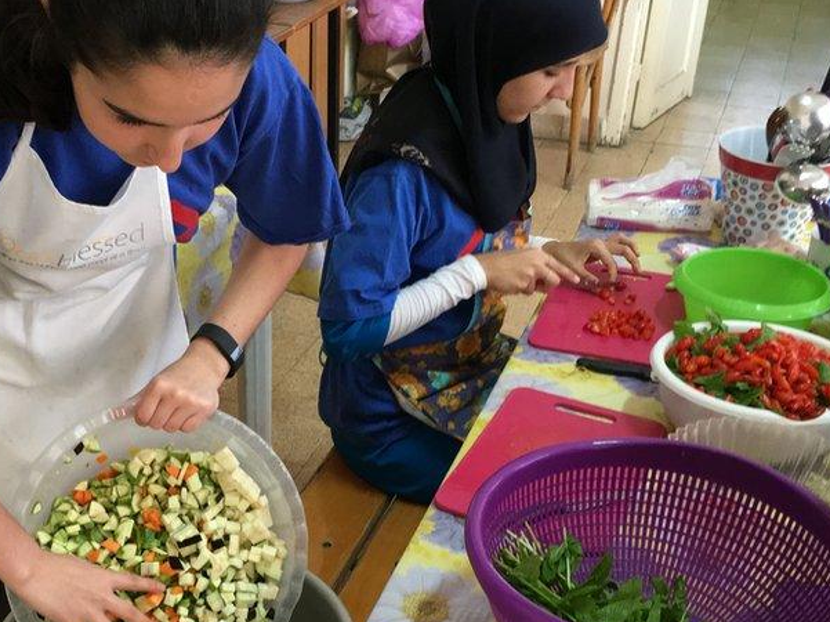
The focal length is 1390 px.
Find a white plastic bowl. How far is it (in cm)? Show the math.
Pixel: (122, 449)
Endpoints: (28, 507), (307, 521)
Apparent size = √((307 − 28)² + (521 − 507)²) = 279 px
Physical size ≈ 30.7 cm
Distance from the camera = focal length × physical size / apparent size = 1390 × 30.7 / 279 = 152.9 cm
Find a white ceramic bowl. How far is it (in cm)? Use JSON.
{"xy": [713, 407], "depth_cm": 151.8}
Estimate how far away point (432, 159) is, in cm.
200.9
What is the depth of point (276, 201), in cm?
168.5
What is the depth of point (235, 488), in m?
1.511
